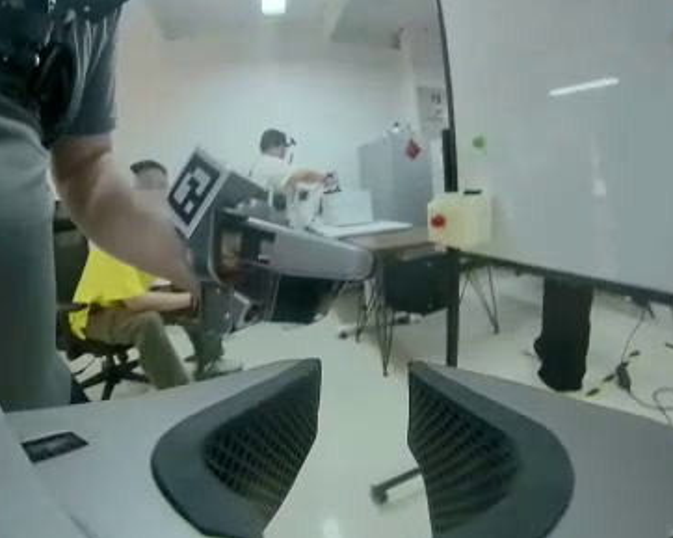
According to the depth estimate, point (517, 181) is 0.5 m from the camera.
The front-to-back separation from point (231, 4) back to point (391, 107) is 1.1 m.
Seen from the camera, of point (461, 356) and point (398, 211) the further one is point (398, 211).
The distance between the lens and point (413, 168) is 2.8 m.
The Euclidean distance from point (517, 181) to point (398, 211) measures 2.4 m.
